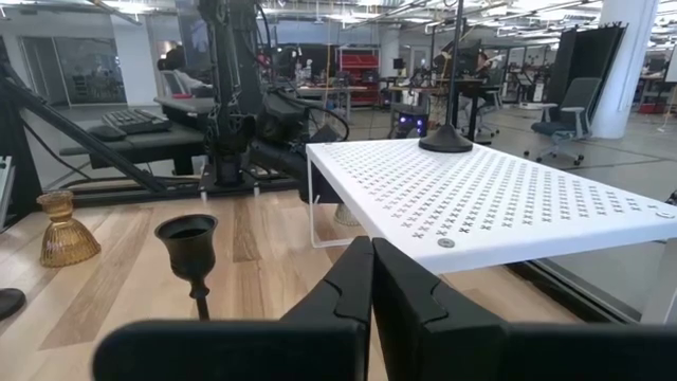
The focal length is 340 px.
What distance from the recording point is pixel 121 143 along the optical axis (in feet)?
2.962

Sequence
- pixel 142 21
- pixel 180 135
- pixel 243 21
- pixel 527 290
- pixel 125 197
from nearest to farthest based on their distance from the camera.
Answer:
pixel 527 290, pixel 243 21, pixel 125 197, pixel 180 135, pixel 142 21

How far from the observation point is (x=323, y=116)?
564 millimetres

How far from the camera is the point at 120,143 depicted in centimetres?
90.2

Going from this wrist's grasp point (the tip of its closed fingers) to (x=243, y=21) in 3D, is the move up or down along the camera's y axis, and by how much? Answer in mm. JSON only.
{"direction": "up", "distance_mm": 304}

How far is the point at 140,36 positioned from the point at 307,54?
1.804 meters

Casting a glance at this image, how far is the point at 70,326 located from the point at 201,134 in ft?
2.485

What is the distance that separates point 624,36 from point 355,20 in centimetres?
288.1

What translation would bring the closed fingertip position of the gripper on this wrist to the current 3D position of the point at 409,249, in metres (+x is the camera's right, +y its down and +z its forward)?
(0.029, 0.013, 0.083)

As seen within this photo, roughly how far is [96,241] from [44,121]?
0.946 ft

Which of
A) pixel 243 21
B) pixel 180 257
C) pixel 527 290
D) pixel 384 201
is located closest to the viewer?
pixel 180 257

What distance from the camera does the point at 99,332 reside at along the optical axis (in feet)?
1.113

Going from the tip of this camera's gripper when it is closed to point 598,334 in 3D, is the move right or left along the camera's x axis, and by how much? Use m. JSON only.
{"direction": "right", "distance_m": 0.016}

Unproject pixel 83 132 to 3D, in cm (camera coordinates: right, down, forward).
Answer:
(-48.2, -11.4, 64.0)

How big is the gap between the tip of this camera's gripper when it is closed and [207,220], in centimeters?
12.4

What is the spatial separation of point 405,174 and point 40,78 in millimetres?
4534

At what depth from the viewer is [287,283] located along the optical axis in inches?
16.62

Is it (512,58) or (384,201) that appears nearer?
(384,201)

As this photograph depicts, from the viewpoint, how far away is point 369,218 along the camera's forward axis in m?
0.234

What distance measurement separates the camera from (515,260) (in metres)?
0.199

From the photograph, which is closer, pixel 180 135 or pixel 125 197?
pixel 125 197

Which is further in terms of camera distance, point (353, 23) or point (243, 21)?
point (353, 23)

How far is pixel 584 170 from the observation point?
3.206m

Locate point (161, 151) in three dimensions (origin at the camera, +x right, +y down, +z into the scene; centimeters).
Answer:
(-49.5, -11.5, 94.9)

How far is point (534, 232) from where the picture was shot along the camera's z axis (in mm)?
212

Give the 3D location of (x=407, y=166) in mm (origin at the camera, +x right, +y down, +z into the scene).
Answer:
(71, -28, 358)

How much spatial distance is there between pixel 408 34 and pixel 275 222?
14.224 ft
